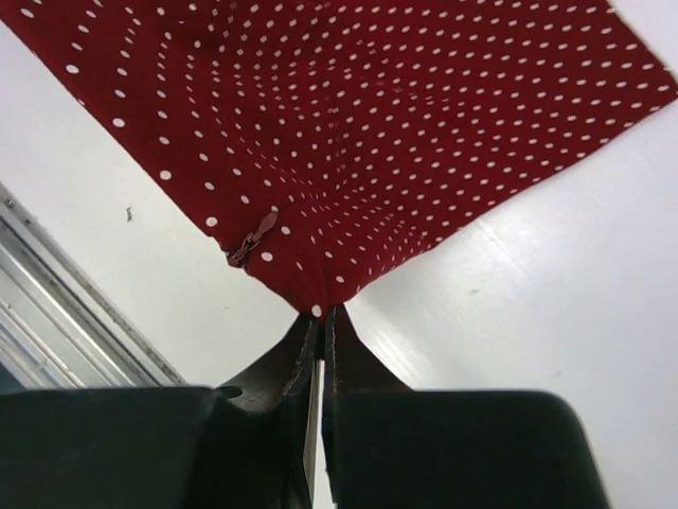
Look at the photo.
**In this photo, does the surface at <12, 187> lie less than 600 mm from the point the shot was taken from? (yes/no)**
Yes

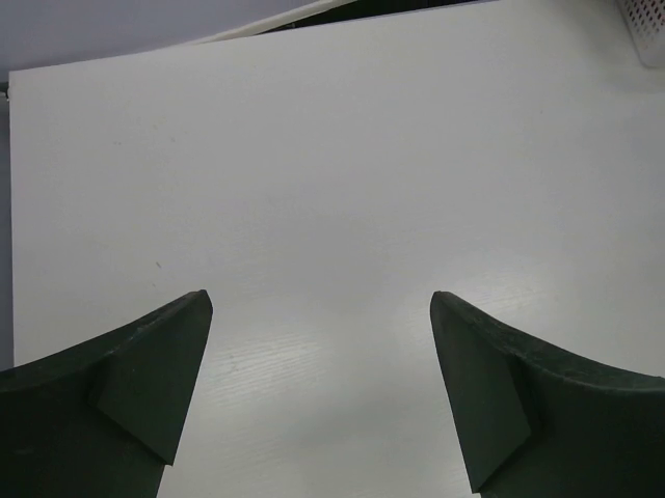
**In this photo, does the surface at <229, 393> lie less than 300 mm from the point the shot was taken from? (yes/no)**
No

